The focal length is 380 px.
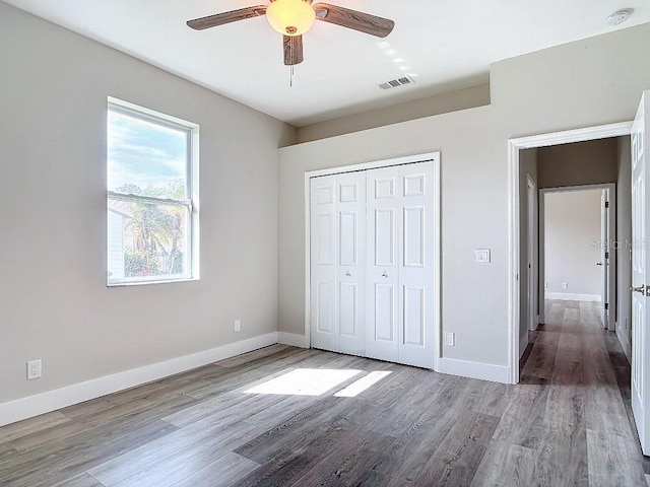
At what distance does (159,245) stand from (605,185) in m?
5.88

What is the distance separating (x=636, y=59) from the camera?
2.84 m

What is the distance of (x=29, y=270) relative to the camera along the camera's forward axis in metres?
2.67

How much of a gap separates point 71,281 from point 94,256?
0.81 ft

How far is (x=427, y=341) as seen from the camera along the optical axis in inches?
146

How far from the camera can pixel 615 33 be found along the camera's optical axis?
2883mm

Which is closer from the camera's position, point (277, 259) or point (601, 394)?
point (601, 394)

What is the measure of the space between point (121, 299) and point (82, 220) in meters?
0.71

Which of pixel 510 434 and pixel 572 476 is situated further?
pixel 510 434

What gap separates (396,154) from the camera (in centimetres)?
390

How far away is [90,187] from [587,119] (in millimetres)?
3907

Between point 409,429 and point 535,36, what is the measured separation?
10.0 ft

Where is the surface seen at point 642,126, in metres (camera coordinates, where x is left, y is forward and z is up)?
(-1.85, 2.24, 0.68)

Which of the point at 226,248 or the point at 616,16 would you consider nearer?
the point at 616,16

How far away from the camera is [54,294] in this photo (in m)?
2.79

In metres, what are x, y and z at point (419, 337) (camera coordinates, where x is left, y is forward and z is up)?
(-0.93, 3.76, -0.92)

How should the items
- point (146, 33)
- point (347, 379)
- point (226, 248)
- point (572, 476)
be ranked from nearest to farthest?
point (572, 476) < point (146, 33) < point (347, 379) < point (226, 248)

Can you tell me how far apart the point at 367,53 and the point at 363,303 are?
8.00 feet

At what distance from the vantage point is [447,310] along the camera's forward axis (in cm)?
360

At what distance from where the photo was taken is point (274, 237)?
15.7 feet

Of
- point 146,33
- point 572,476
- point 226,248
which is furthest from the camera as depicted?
point 226,248

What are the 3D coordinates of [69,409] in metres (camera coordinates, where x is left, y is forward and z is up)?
(1.86, 2.80, -1.21)

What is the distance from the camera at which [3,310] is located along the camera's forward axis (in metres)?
2.55
